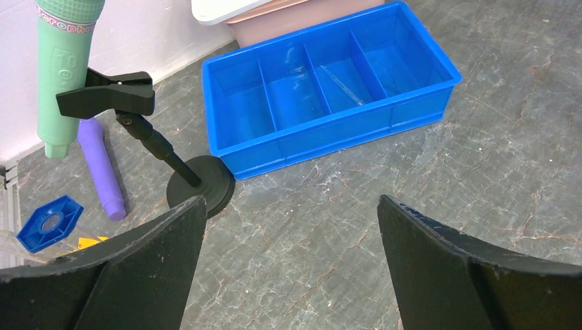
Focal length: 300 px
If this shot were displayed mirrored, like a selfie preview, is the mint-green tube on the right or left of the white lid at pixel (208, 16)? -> right
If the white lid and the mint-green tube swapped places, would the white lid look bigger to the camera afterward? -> yes
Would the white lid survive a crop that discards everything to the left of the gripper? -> no
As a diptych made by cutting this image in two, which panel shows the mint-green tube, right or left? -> left
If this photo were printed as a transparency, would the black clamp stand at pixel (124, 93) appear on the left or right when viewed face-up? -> left
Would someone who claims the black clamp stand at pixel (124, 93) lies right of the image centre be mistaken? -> yes
